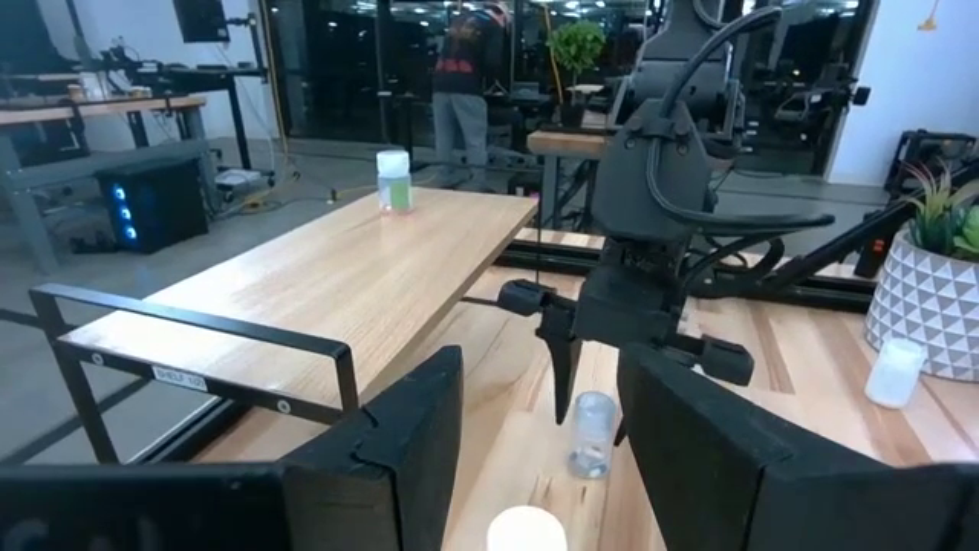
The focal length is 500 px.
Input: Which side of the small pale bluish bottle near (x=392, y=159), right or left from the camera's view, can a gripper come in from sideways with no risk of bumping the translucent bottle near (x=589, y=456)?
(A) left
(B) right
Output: (A) left
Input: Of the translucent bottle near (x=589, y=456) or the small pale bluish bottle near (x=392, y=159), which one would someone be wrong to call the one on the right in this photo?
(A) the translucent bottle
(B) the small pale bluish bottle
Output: (B) the small pale bluish bottle
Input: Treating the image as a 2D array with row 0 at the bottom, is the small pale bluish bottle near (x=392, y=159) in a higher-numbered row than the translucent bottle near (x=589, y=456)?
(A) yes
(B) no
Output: (A) yes
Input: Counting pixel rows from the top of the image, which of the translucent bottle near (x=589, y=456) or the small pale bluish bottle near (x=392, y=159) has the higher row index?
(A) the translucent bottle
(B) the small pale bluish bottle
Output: (A) the translucent bottle
